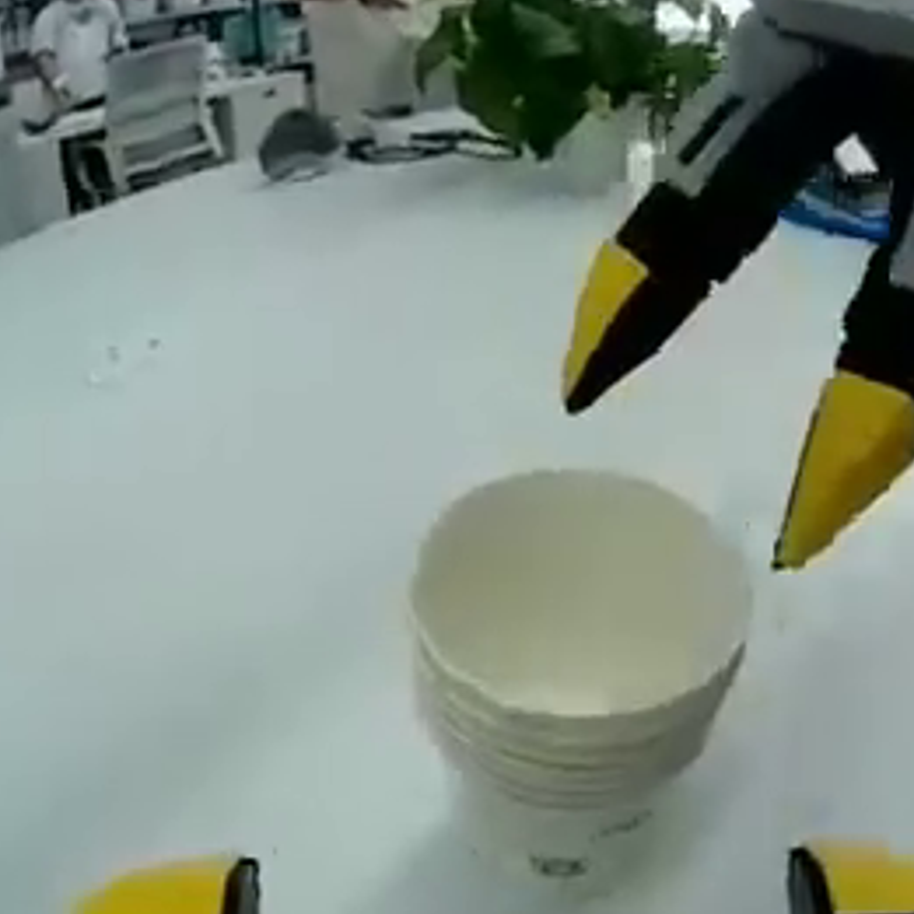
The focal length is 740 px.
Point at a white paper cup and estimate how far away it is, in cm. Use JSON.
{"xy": [579, 604], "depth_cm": 16.0}
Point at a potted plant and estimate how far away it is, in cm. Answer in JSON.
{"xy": [555, 61], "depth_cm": 67.9}
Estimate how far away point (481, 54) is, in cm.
72.4
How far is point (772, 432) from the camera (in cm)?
40.8
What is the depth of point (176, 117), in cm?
241.4
